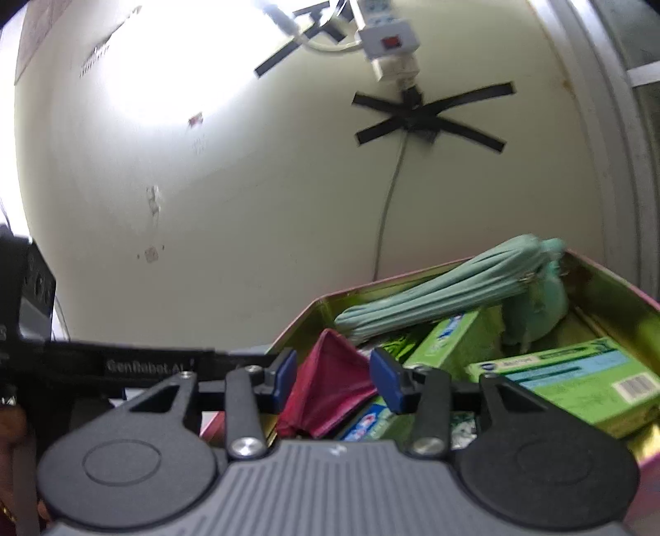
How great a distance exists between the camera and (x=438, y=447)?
0.06m

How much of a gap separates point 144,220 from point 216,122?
21.7 centimetres

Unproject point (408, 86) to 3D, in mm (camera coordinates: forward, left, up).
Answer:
(297, -82, 240)

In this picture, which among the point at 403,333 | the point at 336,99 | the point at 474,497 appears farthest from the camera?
the point at 336,99

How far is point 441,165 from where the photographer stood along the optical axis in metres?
0.32

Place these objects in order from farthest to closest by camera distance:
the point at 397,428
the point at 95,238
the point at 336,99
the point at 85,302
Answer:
the point at 85,302, the point at 95,238, the point at 336,99, the point at 397,428

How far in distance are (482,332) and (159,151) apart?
505mm

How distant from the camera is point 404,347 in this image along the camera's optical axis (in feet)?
0.68

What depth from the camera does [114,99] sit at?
38.2 cm

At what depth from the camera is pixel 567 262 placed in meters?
0.22

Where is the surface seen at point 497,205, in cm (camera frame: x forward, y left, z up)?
(32.2, -18.9, 10.2)

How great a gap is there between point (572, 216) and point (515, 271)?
0.24 metres

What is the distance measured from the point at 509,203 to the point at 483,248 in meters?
0.06

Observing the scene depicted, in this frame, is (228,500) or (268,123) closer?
(228,500)

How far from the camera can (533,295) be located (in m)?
0.18

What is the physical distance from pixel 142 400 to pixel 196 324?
0.45 m

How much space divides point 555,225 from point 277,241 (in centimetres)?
36.4

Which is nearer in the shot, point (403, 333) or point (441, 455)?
point (441, 455)

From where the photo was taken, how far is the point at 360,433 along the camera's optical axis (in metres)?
0.14

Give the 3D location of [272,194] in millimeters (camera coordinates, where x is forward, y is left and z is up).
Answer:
(383, 86, 126)

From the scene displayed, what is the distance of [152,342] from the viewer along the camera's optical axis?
0.53 metres

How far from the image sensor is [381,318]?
9.11 inches

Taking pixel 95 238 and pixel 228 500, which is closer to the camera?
pixel 228 500
